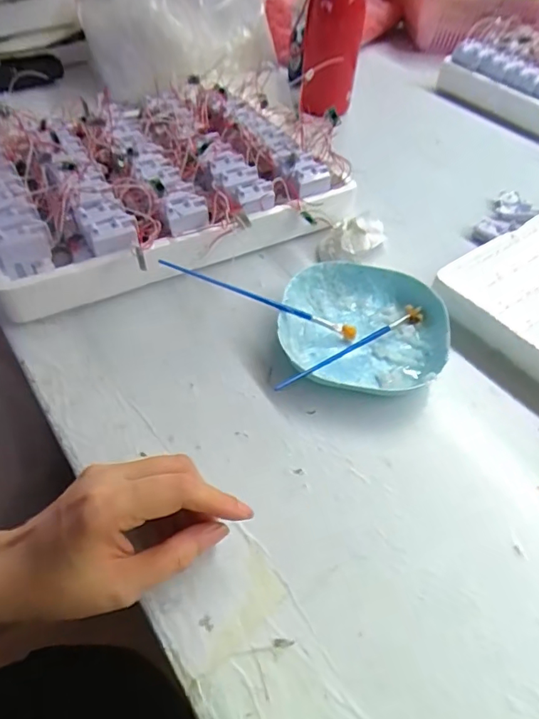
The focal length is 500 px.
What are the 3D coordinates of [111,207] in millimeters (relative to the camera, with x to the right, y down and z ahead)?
(-134, -128, 419)

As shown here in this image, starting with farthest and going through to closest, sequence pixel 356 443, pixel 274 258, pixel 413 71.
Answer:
pixel 413 71
pixel 274 258
pixel 356 443

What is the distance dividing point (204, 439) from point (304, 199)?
0.864 feet

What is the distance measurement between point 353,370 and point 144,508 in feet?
0.658

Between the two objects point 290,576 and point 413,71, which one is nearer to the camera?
point 290,576

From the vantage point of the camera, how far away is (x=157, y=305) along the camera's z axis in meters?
0.433

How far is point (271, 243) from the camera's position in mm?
479

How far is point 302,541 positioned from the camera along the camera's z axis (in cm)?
30.2

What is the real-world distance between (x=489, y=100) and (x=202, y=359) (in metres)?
0.613

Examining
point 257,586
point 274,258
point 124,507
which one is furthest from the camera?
point 274,258

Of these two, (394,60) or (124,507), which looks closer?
(124,507)

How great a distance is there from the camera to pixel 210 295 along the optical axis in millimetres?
436

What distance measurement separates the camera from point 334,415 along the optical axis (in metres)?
0.362

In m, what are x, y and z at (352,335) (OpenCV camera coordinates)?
(0.068, -0.020, 0.409)

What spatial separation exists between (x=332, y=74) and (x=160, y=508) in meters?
0.572

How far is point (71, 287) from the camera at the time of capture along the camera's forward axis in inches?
15.71

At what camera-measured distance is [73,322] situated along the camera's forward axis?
0.411 metres

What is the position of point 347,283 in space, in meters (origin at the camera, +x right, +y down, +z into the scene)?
(0.070, -0.068, 0.443)

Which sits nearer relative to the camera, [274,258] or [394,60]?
[274,258]

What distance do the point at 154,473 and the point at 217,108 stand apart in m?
0.450

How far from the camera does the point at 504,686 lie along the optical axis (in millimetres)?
259

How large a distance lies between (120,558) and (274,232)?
319 mm

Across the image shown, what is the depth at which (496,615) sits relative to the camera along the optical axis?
0.281 m
